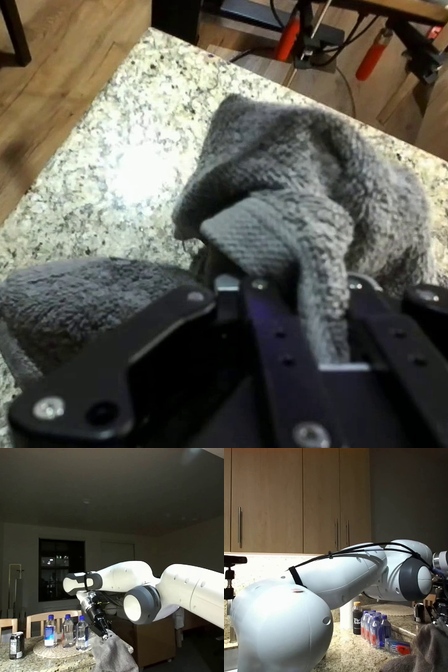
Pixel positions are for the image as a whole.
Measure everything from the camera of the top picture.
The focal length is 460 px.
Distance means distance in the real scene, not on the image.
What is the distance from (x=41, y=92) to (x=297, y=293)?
4.952 ft

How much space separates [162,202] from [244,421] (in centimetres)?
35.9

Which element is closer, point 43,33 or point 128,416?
point 128,416

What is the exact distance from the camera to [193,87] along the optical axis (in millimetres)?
491

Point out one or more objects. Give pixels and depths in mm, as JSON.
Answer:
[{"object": "speckled stone counter", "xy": [167, 92], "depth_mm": 482}]

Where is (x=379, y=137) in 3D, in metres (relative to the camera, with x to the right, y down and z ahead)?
(0.169, -0.094, 0.508)

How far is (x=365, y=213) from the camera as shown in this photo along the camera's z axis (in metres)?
0.15

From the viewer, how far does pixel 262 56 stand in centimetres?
159.0

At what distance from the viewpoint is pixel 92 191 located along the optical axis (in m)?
0.42

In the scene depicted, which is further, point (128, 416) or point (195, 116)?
point (195, 116)

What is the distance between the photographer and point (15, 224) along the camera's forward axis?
15.67 inches

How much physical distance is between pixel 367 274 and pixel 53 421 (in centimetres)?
10.8

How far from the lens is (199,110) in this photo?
1.578 ft

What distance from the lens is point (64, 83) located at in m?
1.46

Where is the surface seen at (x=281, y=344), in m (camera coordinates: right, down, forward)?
(0.012, 0.025, 0.096)

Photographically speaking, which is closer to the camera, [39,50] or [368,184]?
[368,184]

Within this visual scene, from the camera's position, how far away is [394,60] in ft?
5.65

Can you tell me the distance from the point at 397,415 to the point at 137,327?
0.187 feet
